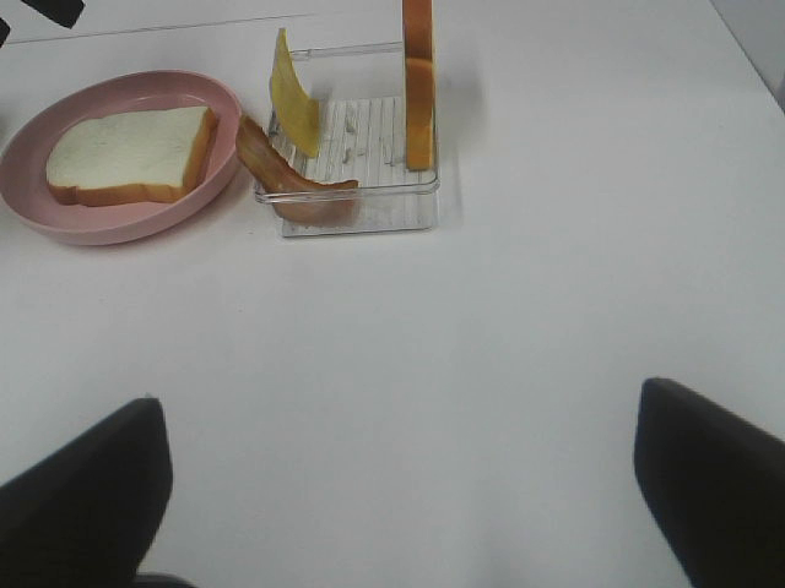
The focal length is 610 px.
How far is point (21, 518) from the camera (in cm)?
7.8
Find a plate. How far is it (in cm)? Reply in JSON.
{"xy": [149, 91], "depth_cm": 58.9}
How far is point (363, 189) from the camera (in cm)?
43.3
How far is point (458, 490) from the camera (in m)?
0.339
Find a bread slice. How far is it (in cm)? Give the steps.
Pixel: (124, 158)
Opposite edges: (45, 167), (207, 152)
Apparent size = √((207 - 45)² + (167 - 152)²) = 163 px
True size ≈ 13.4 cm
Distance = focal length × true size / apparent size = 610 × 13.4 / 163 = 50.1 cm
